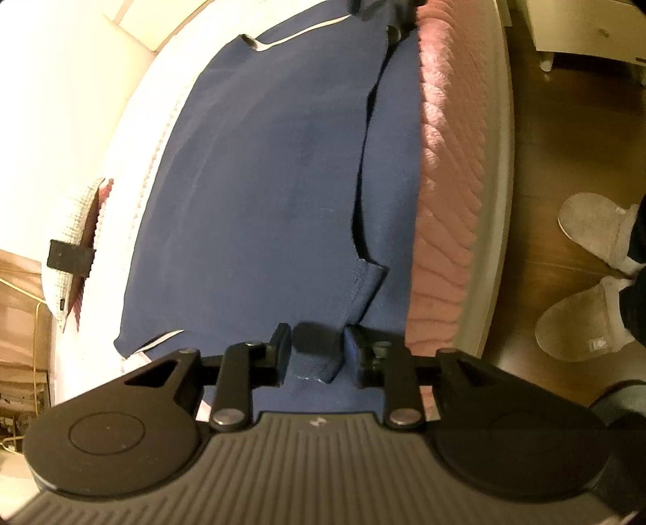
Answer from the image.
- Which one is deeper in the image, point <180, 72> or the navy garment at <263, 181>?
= point <180, 72>
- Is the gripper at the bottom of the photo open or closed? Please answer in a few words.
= Open
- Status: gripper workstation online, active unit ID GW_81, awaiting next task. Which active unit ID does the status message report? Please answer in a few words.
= GW_81
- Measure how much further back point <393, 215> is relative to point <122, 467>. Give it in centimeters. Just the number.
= 10.2
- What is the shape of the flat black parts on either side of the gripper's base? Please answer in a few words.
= Round, disc-like
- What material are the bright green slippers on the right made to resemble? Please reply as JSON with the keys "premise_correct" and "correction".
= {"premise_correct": false, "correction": "The slippers on the right are beige, not bright green."}
